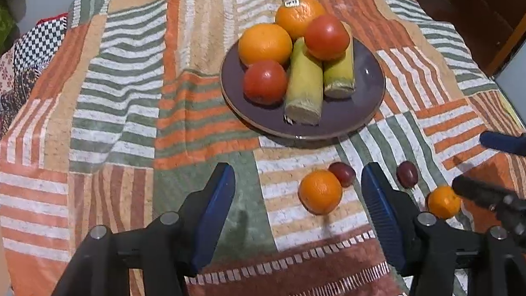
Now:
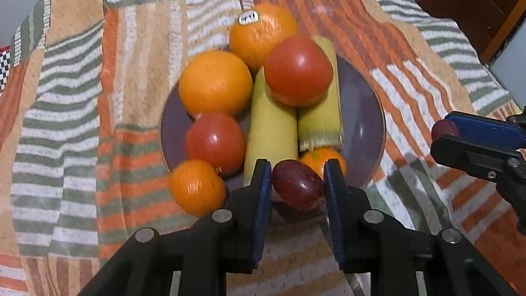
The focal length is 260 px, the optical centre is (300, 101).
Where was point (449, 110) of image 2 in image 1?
[437, 84]
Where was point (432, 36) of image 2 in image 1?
[429, 32]
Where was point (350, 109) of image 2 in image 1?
[360, 73]
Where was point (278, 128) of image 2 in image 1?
[311, 73]
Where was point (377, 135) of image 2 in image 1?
[379, 90]
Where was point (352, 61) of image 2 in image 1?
[364, 42]
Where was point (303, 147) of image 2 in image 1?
[327, 88]
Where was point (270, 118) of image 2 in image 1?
[305, 67]
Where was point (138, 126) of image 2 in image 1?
[201, 73]
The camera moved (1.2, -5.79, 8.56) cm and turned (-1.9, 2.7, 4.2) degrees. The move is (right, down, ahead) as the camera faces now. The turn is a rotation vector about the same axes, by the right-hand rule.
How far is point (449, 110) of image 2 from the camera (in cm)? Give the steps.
In image 1: (437, 84)
Lens distortion: too large to triangulate
Estimated depth: about 25.0 cm
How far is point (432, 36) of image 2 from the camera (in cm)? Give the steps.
In image 1: (429, 32)
Lens distortion: too large to triangulate
Estimated depth: about 32.2 cm
